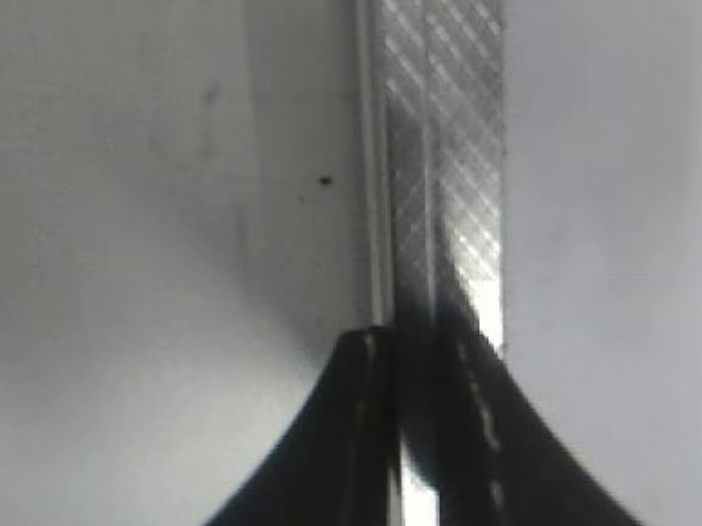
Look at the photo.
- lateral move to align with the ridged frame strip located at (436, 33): right: 3 mm
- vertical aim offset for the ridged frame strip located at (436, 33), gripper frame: up: 54 mm
